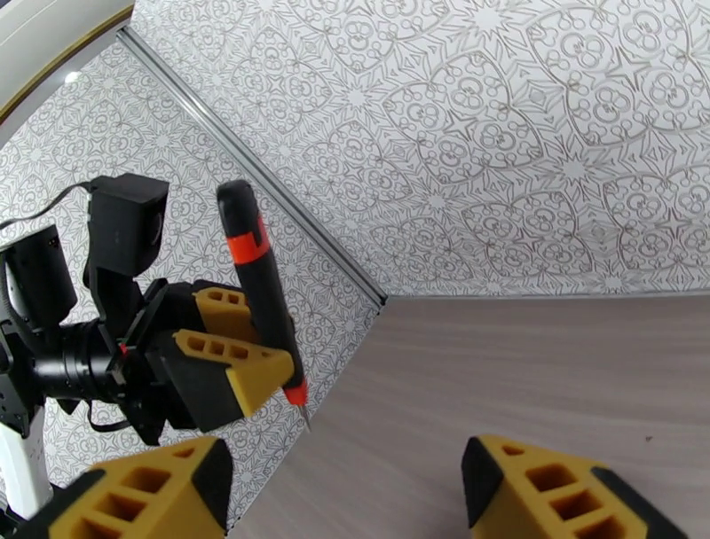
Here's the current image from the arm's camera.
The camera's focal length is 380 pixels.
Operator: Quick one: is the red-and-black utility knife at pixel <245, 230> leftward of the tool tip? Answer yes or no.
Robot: yes
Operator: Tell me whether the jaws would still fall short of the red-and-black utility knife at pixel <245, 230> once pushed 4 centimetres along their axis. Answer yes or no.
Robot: yes
